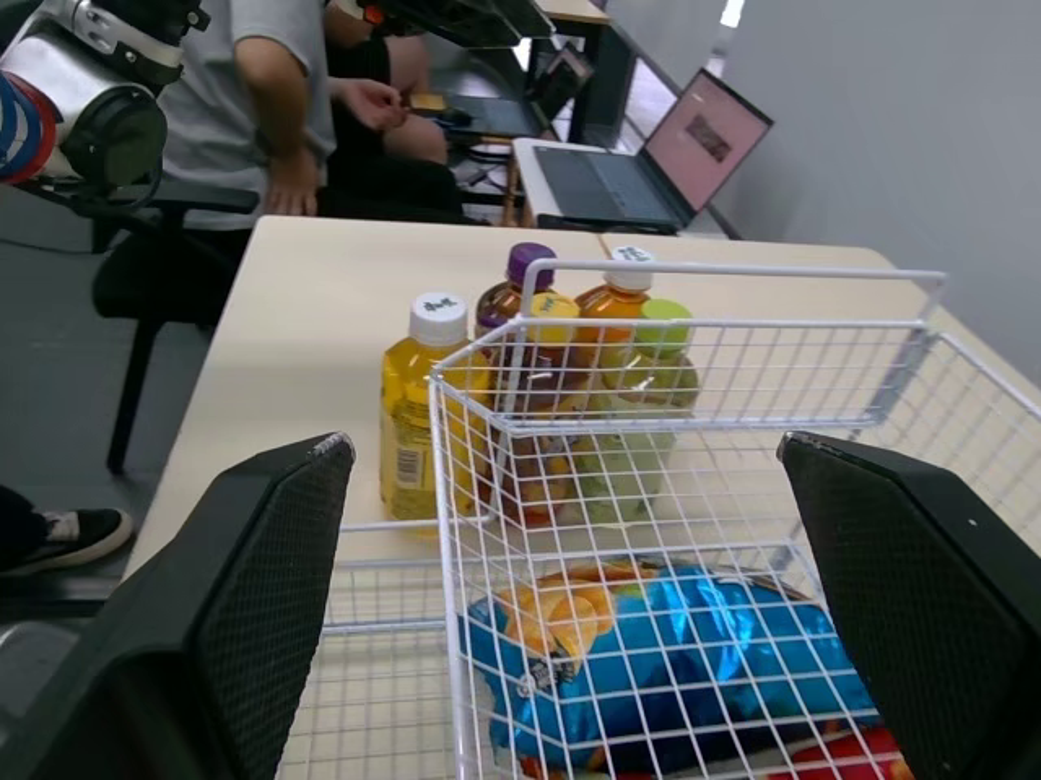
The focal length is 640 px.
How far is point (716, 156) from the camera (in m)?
1.049
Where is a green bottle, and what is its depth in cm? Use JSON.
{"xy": [648, 377], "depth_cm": 35.9}
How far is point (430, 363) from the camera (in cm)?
34.7
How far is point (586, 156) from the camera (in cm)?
123.3
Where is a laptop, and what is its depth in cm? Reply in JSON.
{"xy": [656, 187], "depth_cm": 114.0}
